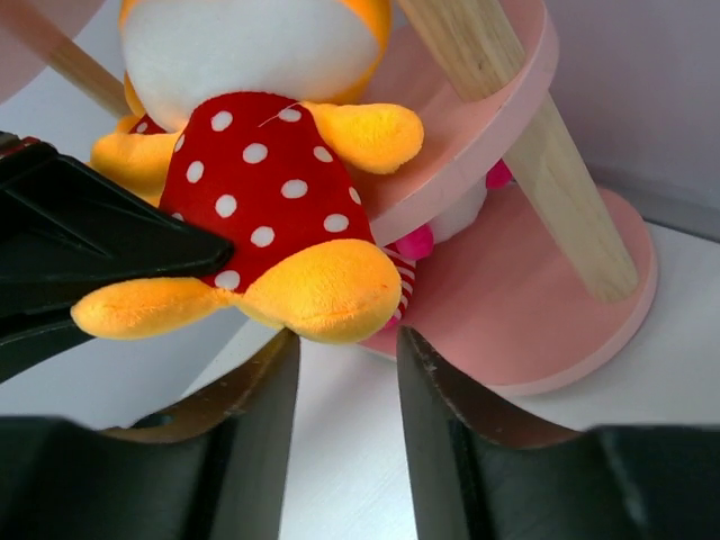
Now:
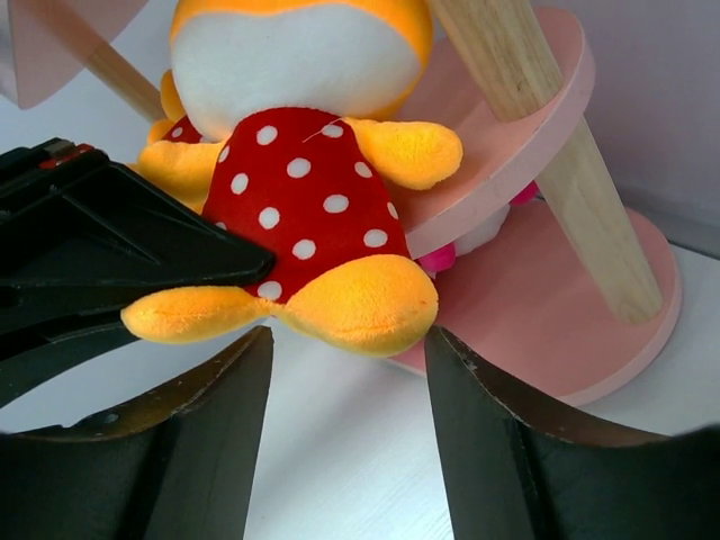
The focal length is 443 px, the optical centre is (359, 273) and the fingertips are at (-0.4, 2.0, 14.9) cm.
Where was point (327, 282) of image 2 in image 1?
[285, 269]
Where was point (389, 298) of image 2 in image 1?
[349, 283]
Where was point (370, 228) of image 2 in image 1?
[331, 213]
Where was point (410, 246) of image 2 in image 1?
[374, 231]
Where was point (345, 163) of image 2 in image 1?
[304, 148]
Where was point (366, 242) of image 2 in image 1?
[326, 227]
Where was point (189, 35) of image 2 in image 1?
[139, 20]
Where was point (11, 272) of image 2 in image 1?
out of view
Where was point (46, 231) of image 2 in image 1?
out of view
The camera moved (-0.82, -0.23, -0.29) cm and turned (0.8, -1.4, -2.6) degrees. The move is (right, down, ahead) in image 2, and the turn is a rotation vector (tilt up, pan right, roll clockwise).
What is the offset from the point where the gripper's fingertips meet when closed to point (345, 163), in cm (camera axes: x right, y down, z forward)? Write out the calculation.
In image 1: (304, 148)
Lens distortion: small
With the camera's turn undone = (304, 148) rotated by (-0.8, 1.4, 2.6) degrees = (321, 153)
Parallax in x = 321 - 345 = -24 px
Pixels from centre = 321 - 359 = -38 px
Depth = (focal length * move right - pixels from centre * move ahead) / parallax = (443 * (-0.82) - (-38) * (-0.29)) / (-24) = (-363.26 - 11.02) / (-24) = -374.28 / (-24) = 15.6 cm
Right of the camera = (x - centre x) * depth / focal length = (345 - 359) * 15.6 / 443 = -0.5 cm
Down from the camera = (y - centre y) * depth / focal length = (163 - 273) * 15.6 / 443 = -3.9 cm
From the fingertips = (right, down, depth) - fingertips = (-0.5, -3.9, 15.6) - (-0.4, 2.0, 14.9) = (-0.1, -5.9, 0.7) cm
If I closed now, would that point be between the fingertips? no
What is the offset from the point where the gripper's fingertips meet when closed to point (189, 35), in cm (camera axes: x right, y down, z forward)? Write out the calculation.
In image 1: (139, 20)
Lens distortion: small
With the camera's turn undone = (139, 20) rotated by (-0.8, 1.4, 2.6) degrees = (165, 22)
Parallax in x = 165 - 189 = -24 px
Pixels from centre = 165 - 359 = -194 px
Depth = (focal length * move right - pixels from centre * move ahead) / parallax = (443 * (-0.82) - (-194) * (-0.29)) / (-24) = (-363.26 - 56.26) / (-24) = -419.52 / (-24) = 17.5 cm
Right of the camera: about -6.8 cm
Down from the camera: about -9.6 cm
From the fingertips = (right, down, depth) - fingertips = (-6.8, -9.6, 17.5) - (-0.4, 2.0, 14.9) = (-6.4, -11.6, 2.6) cm
If I closed now, would that point be between the fingertips? no
